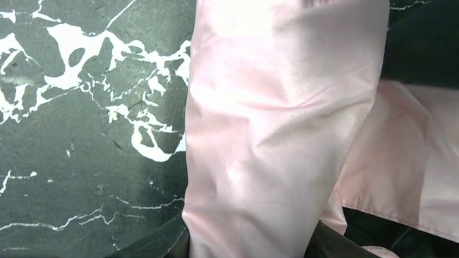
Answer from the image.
Q1. How far away from the fingertips is the pink fabric near (x=448, y=153)?
A1. Close to 112 mm.

